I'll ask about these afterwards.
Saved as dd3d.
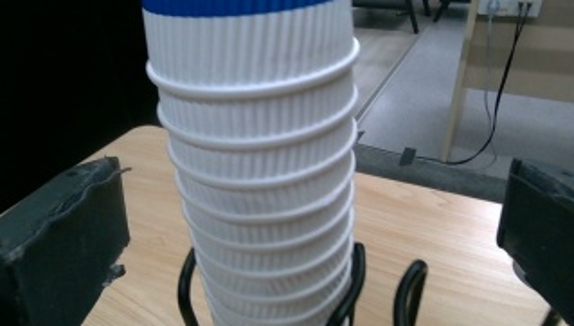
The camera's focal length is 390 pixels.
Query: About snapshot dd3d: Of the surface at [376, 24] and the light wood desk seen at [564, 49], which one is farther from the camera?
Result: the surface at [376, 24]
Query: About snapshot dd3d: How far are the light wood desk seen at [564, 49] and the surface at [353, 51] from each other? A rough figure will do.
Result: about 140 cm
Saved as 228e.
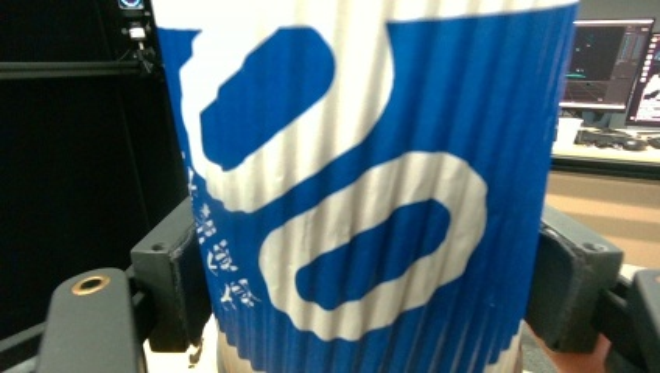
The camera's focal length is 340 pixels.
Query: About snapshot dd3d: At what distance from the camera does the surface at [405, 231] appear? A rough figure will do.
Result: about 40 cm
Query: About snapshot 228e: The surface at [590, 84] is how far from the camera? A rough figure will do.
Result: about 141 cm
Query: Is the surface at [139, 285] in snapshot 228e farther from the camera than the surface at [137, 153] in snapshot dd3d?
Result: nope
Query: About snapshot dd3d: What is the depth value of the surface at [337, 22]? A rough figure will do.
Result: about 12 cm
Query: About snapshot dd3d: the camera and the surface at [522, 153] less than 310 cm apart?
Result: yep
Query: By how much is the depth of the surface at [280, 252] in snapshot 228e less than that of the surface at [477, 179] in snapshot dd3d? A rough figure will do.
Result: 147 cm
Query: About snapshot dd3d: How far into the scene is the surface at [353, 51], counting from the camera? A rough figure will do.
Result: about 14 cm
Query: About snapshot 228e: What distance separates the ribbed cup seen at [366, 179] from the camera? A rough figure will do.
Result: about 5 cm
